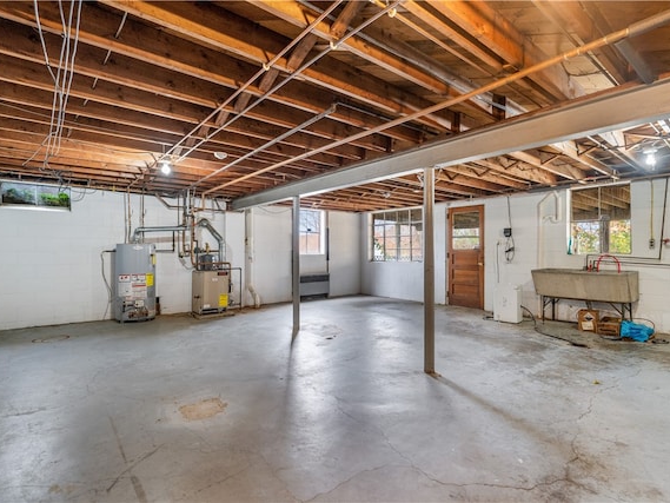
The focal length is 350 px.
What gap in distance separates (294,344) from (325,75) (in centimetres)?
336

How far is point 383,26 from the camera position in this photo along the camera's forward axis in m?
2.00

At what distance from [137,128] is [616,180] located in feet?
21.6

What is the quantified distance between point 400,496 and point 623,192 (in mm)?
6359

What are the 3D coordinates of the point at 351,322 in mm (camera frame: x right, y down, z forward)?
(293, 1231, 6104)

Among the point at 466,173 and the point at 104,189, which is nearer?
the point at 466,173

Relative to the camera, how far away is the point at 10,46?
2101mm

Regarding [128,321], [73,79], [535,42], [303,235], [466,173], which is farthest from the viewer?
[303,235]

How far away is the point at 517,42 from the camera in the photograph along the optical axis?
2095 mm

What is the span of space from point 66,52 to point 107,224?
4819mm

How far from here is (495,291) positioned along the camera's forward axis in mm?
6121

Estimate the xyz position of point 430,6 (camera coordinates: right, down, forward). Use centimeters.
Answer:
(48, -123, 175)

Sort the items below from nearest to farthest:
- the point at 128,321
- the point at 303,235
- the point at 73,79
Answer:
1. the point at 73,79
2. the point at 128,321
3. the point at 303,235

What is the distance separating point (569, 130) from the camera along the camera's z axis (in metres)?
2.45

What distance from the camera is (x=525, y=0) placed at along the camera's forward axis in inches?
72.1

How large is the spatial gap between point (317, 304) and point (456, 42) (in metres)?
6.64

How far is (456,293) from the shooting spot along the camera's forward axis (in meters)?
7.76

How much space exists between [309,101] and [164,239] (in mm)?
5246

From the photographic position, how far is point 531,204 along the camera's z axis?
642 centimetres

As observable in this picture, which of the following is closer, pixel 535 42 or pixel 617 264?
pixel 535 42

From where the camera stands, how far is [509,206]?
678 cm

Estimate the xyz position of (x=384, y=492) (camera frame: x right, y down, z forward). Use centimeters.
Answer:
(26, 125, 182)
